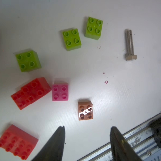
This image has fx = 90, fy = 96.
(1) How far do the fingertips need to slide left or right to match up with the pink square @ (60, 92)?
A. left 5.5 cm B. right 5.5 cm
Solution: A
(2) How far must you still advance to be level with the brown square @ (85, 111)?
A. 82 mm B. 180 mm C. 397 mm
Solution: A
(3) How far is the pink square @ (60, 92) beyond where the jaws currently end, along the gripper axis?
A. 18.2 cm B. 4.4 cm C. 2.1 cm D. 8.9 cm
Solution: D
